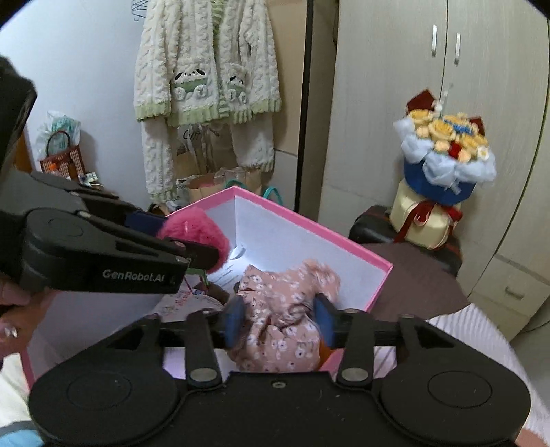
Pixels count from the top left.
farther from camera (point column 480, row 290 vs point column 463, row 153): Point column 480, row 290
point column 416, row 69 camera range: 21.5 inches
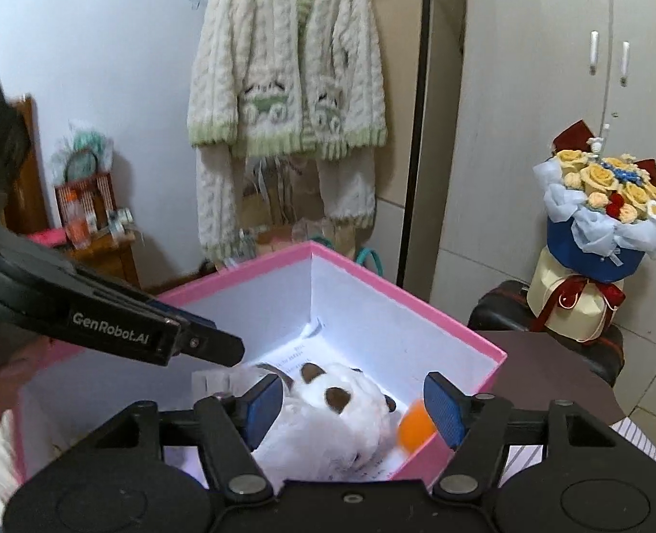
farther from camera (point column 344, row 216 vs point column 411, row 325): Point column 344, row 216
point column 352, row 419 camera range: 8.7 inches
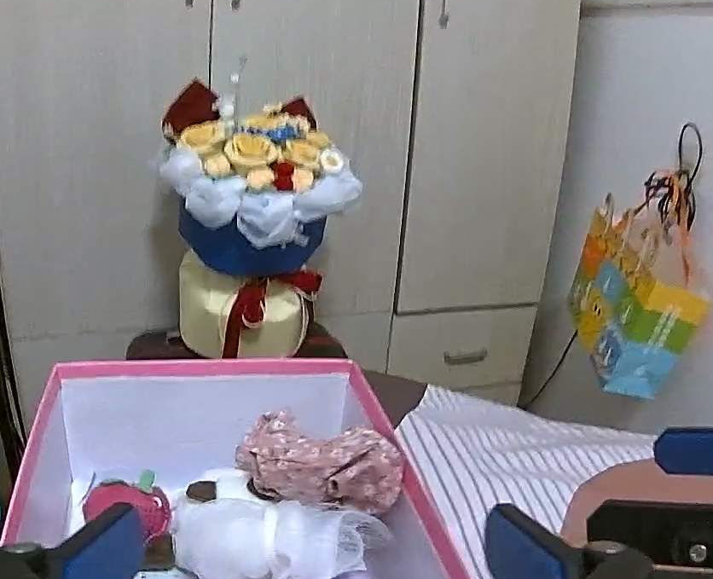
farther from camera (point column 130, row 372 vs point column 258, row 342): Point column 258, row 342
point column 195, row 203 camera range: 29.3 inches
